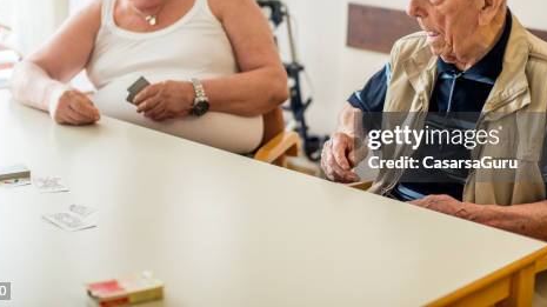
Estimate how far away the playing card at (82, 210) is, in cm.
184.5
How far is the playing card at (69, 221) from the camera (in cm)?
178.0
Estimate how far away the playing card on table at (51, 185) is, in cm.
200.2
